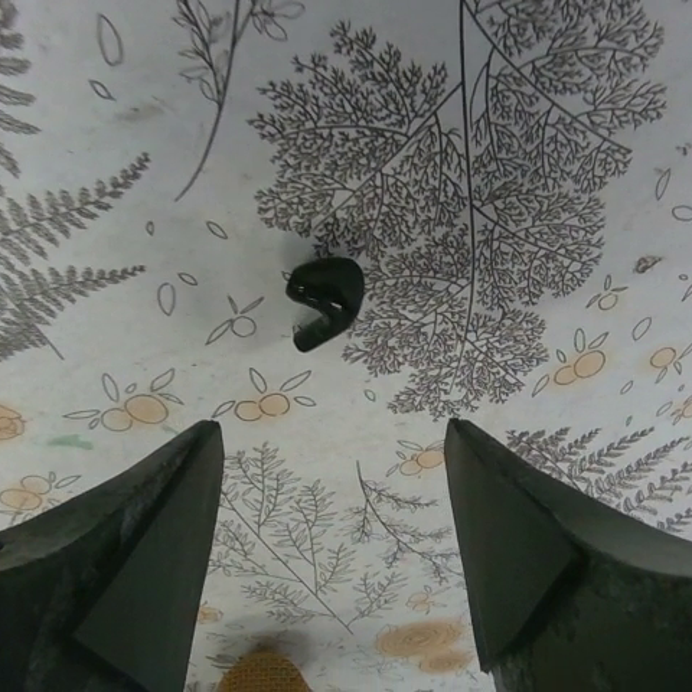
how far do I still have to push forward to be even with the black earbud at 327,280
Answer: 0.029 m
